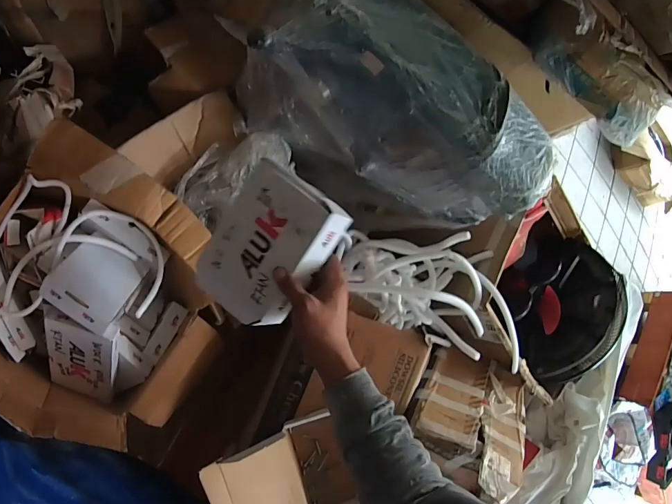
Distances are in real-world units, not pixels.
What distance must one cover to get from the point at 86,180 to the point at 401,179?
49.6 cm

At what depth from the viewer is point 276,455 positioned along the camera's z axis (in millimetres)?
595

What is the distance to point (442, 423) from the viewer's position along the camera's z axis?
0.627 meters

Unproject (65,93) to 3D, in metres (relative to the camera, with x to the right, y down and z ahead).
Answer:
(-0.496, -0.330, 0.662)

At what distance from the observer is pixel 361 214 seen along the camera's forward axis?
1196 millimetres

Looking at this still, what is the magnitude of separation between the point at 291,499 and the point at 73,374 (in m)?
0.446

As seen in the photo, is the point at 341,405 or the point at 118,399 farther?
the point at 118,399

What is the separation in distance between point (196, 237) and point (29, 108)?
403 millimetres

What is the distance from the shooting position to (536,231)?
121.8 cm

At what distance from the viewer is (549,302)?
1.034 m

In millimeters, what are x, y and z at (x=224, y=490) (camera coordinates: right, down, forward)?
(-142, 340, 522)

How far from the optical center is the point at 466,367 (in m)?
0.816

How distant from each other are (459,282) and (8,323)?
0.816 metres

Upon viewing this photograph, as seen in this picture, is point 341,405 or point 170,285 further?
point 170,285

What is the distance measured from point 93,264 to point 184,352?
0.724 feet

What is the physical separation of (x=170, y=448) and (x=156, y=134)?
653 millimetres

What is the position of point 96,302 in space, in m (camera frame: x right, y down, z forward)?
(-0.363, 0.074, 0.570)

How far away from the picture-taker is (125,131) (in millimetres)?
886

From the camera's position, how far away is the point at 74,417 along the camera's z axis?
0.538m

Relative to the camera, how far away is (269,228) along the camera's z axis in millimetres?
526
